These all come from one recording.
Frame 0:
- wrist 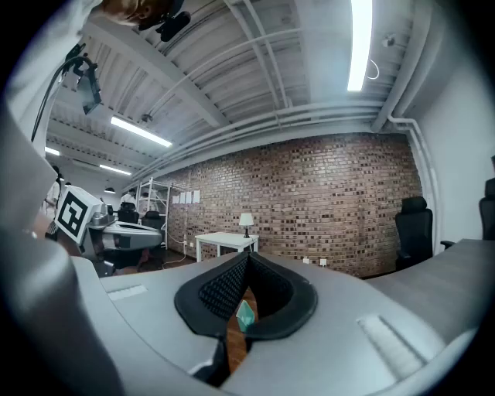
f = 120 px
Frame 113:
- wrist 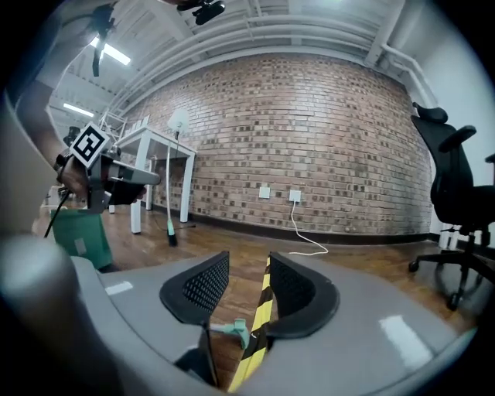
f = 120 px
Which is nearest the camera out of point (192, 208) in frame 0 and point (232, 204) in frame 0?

Point (232, 204) in frame 0 is nearer the lens.

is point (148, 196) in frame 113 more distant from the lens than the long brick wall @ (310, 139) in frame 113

yes

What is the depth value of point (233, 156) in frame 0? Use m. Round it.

It's roughly 2.3m from the lens.

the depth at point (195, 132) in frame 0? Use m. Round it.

Around 2.4m.

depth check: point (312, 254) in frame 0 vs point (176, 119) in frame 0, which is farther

Point (176, 119) in frame 0 sits farther back.

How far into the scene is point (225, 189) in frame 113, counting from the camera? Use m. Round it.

1.1m or so.

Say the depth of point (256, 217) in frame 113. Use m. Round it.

Estimated at 1.0m.

